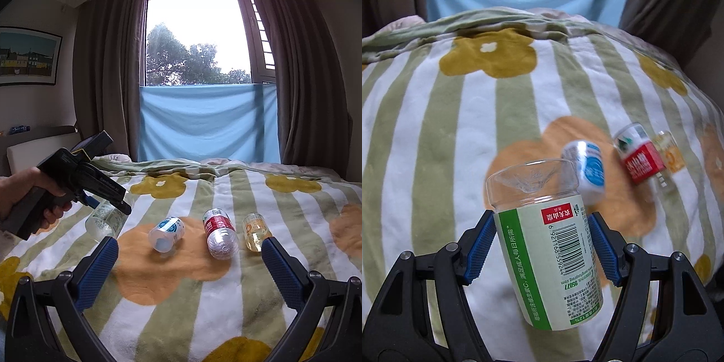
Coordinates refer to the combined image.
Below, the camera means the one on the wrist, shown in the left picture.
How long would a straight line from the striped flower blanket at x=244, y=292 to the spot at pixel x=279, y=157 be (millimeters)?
approx 1161 millimeters
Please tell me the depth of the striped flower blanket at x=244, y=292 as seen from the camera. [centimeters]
Roughly 22.2 centimeters.
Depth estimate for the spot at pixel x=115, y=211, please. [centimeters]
Around 26.5 centimeters.
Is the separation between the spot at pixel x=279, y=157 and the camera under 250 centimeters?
Yes.
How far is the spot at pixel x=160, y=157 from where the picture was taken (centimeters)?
133.0 centimeters, roughly.
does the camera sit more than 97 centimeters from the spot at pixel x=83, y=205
No.
